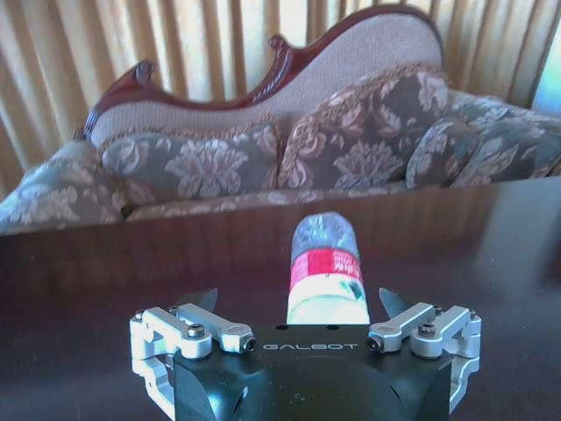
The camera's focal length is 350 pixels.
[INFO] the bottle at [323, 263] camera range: 283 millimetres.
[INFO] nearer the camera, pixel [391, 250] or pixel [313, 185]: Pixel [391, 250].
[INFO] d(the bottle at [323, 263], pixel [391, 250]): 140 millimetres.
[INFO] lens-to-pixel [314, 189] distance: 1420 millimetres.
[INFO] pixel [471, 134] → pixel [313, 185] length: 593 millimetres.
